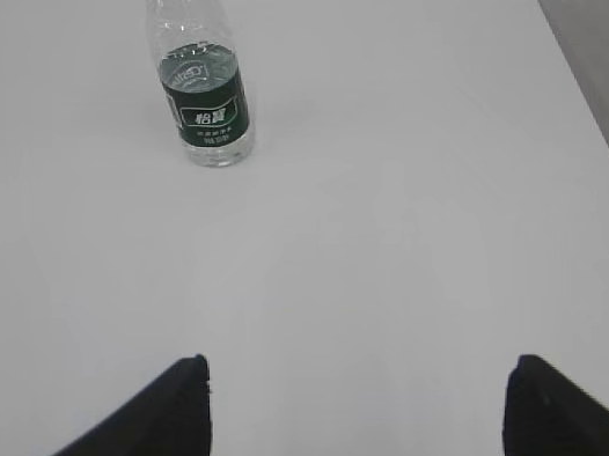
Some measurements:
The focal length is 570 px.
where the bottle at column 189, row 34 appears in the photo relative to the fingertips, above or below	above
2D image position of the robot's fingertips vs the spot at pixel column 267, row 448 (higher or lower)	higher
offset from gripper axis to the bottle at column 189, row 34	left by 0.11m / up by 0.05m
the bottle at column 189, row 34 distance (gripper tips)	0.34m
